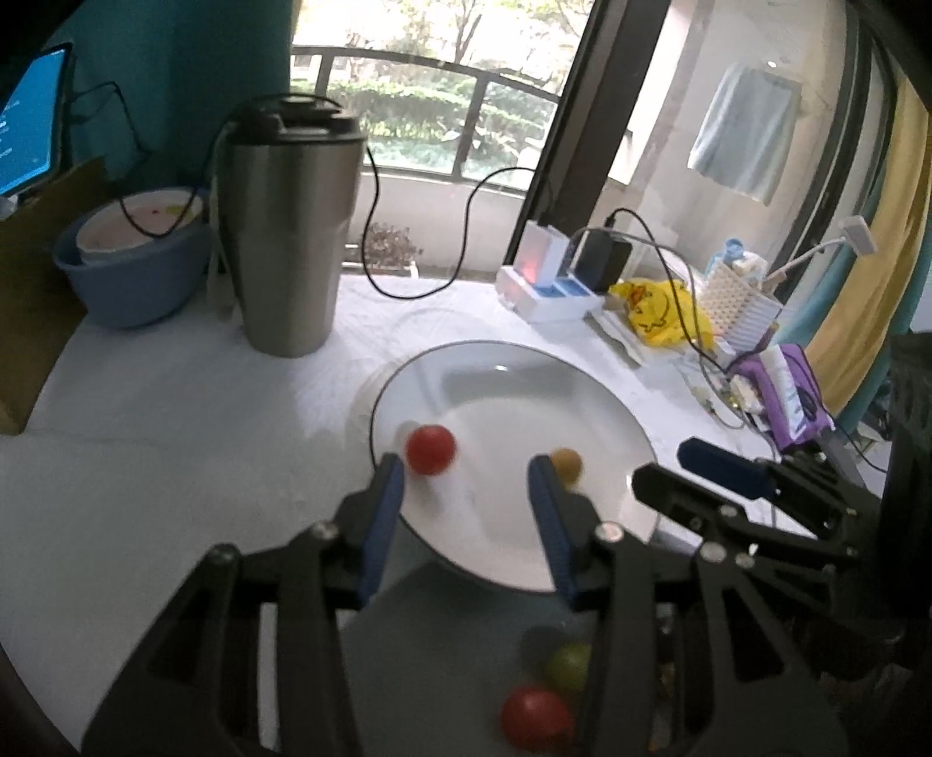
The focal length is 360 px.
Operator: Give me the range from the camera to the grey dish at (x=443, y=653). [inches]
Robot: I'd estimate 5.0 in.
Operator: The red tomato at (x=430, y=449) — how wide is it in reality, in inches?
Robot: 1.1 in
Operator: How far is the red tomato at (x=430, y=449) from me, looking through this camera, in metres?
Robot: It's 0.178 m away.
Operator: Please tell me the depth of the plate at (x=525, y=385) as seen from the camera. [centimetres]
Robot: Depth: 25.9 cm.
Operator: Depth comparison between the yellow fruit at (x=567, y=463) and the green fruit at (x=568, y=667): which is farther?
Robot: Looks like the yellow fruit.
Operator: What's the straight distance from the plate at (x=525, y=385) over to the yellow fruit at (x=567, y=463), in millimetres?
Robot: 79 mm
